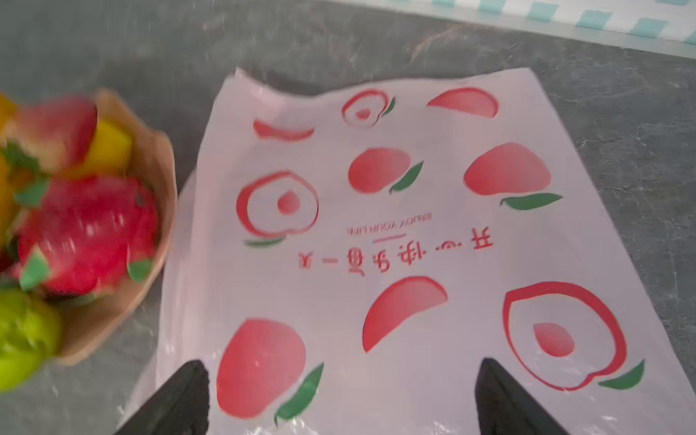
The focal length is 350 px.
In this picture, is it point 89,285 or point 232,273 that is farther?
point 89,285

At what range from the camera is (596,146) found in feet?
1.209

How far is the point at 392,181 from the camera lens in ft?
1.002

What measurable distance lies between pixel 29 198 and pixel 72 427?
20.9 centimetres

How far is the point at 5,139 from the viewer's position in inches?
10.42

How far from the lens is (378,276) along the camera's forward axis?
25.1 cm

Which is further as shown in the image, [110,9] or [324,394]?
[110,9]

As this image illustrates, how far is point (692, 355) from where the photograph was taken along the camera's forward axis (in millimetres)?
318

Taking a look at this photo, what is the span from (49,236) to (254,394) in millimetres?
203

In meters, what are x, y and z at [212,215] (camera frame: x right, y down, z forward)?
(-0.110, -0.003, 0.281)

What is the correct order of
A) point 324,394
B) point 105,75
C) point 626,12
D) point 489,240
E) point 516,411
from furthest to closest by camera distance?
point 105,75 > point 626,12 > point 489,240 > point 324,394 > point 516,411

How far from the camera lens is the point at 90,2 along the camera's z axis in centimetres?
47.4

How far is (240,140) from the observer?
0.332 meters

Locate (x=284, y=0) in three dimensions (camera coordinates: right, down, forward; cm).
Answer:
(-8.5, -27.3, 44.7)

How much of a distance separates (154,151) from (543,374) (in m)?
0.371

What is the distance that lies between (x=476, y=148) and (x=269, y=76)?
26.6cm

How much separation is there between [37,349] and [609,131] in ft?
1.837

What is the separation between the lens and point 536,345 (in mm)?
210

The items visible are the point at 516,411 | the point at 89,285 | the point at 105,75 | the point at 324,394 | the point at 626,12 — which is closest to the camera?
the point at 516,411

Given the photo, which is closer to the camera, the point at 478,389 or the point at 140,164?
the point at 478,389

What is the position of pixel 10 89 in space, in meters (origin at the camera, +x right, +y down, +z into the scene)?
(-0.454, -0.161, 0.448)

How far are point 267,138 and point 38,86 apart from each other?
35.9cm

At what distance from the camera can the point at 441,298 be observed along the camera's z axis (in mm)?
230
